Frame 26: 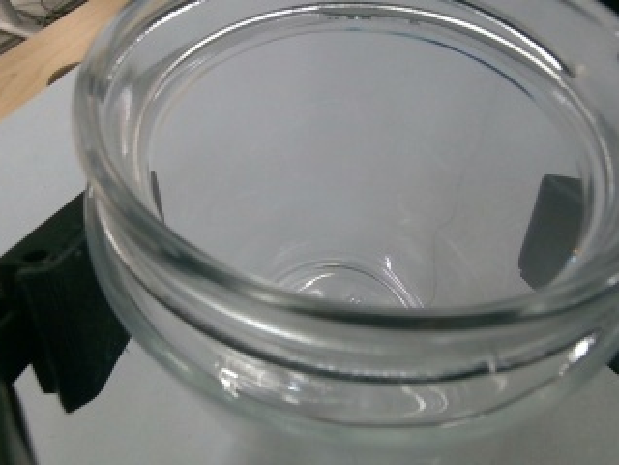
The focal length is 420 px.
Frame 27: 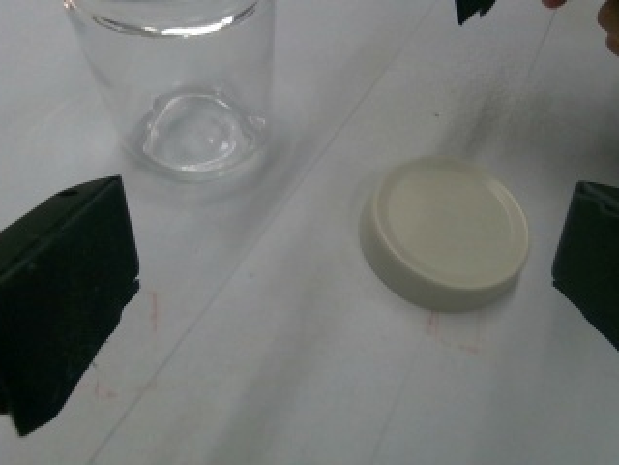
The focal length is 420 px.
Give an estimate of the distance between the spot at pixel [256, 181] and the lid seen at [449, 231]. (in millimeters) About 106 millimetres.
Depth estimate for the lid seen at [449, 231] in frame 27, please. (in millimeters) About 203 millimetres.
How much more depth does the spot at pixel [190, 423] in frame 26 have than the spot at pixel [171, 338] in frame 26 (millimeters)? About 104 millimetres.
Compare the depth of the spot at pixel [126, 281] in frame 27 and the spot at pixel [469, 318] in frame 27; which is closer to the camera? The spot at pixel [126, 281] in frame 27.
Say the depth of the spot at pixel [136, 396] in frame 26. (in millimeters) About 180 millimetres.
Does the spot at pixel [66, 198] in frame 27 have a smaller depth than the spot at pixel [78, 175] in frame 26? Yes.
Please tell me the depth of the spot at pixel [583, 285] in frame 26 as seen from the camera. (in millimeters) About 65 millimetres.
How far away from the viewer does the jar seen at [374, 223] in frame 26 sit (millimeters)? About 181 millimetres.
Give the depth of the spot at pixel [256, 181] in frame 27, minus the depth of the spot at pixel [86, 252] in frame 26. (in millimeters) 159 millimetres.
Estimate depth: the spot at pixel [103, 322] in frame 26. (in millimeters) About 80 millimetres.
